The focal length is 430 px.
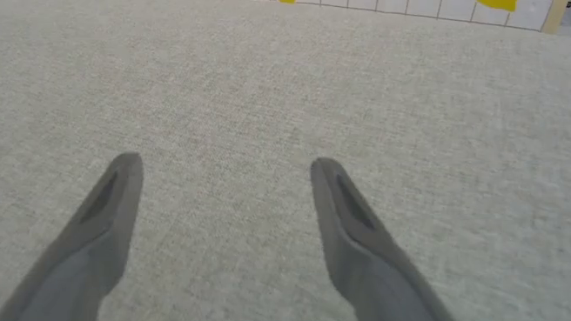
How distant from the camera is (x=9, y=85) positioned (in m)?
0.201

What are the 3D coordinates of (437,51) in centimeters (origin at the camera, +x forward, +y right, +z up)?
(22.6, 7.5, 5.5)

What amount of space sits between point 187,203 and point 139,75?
0.307 ft

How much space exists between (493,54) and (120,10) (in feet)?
0.735

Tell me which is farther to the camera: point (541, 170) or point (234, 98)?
point (234, 98)

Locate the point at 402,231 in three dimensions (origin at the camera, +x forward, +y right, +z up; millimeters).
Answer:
(140, 35, -21)

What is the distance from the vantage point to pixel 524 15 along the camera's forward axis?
688mm

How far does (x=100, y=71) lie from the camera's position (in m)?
0.211

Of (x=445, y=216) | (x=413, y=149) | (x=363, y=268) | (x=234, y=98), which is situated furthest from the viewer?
(x=234, y=98)

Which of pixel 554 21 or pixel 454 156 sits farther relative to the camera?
pixel 554 21

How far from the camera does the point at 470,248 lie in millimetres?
136

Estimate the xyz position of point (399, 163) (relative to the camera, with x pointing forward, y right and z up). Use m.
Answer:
(0.161, 0.040, -0.001)

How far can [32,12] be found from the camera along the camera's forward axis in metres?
0.276

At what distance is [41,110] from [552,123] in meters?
0.215

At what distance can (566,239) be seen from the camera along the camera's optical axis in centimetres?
14.0

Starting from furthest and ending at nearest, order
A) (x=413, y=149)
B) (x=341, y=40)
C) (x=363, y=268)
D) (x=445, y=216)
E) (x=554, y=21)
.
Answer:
(x=554, y=21) → (x=341, y=40) → (x=413, y=149) → (x=445, y=216) → (x=363, y=268)

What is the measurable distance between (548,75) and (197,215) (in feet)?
0.559

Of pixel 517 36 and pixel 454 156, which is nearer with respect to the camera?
pixel 454 156

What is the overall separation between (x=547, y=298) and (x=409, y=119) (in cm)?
7.8

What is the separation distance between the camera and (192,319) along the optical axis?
0.117m

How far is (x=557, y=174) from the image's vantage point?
0.160 m

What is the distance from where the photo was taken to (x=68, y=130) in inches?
6.83

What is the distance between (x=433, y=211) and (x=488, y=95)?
0.251ft
